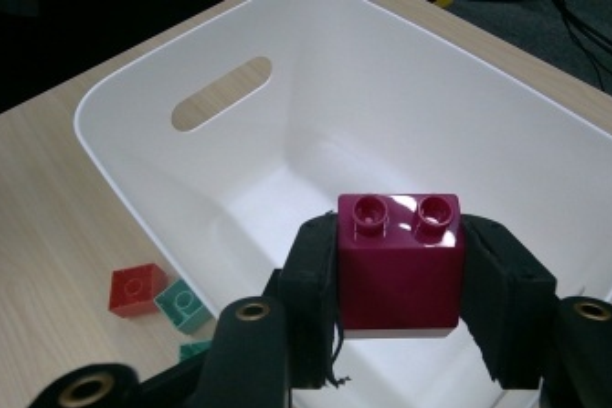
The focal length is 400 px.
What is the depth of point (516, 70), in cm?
43.2
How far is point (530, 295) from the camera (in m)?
0.071
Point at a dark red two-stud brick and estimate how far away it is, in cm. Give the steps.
Pixel: (399, 258)
Edge pixels: (400, 194), (400, 335)
Size in the image = 335 - 194 = 141 px
True size ≈ 3.6 cm
Depth = focal length × true size / size in the image = 400 × 3.6 / 141 = 10.2 cm
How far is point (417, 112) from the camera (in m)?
0.277
